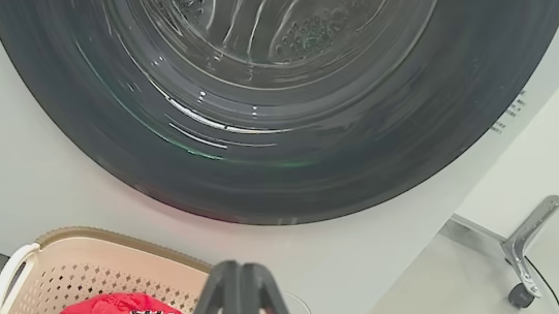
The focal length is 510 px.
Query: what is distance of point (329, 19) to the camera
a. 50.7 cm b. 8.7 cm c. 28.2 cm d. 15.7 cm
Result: a
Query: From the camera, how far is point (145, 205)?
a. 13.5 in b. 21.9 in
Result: b
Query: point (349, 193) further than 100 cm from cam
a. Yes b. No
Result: b
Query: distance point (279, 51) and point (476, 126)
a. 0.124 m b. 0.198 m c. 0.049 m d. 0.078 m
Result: b
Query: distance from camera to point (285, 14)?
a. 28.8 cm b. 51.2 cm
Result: b
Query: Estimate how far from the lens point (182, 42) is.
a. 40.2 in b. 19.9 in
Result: b
